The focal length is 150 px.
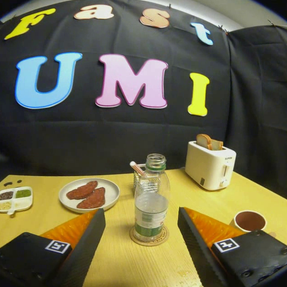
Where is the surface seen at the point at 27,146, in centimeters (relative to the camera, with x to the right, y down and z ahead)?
(-49.3, 0.6, 49.2)

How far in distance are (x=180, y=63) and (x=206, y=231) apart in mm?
923

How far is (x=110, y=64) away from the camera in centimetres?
58.2

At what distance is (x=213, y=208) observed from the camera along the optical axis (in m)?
0.373

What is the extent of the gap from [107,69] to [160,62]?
11.40 inches

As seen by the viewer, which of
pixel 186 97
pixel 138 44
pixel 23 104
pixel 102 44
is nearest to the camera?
pixel 23 104

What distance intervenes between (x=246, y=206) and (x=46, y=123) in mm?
828

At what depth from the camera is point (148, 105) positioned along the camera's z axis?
69.6cm

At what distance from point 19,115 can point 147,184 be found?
2.006 ft

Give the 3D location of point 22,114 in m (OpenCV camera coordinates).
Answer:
(-0.506, -0.147, 0.456)

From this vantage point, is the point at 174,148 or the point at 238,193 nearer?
the point at 238,193

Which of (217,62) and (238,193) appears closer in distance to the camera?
(238,193)

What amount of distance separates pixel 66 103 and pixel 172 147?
582 millimetres

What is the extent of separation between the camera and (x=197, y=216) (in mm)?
112

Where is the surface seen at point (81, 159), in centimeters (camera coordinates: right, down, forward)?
(-27.0, 7.8, 60.5)

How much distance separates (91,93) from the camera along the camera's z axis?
1.877ft

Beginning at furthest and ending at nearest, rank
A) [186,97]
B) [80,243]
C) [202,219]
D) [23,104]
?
[186,97] → [23,104] → [202,219] → [80,243]

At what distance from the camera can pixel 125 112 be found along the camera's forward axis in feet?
2.142

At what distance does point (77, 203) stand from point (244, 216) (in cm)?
43.8

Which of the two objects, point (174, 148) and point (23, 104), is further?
point (174, 148)

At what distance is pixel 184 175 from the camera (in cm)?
65.0

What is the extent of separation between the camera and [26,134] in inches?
19.01

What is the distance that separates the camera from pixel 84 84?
55.3 cm
